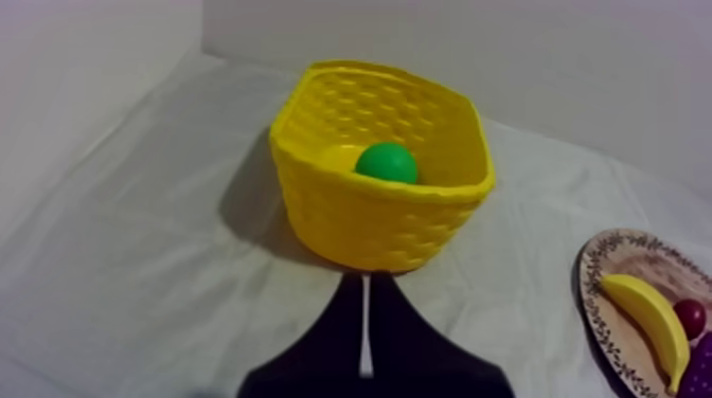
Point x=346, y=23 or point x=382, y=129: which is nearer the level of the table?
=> It's point x=382, y=129.
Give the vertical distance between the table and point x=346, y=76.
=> It's 9.8 centimeters up.
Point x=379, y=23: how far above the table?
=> It's 11.7 centimeters up.
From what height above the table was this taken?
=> The camera is at 28.5 centimeters.
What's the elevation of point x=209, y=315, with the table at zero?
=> It's 0.0 centimeters up.
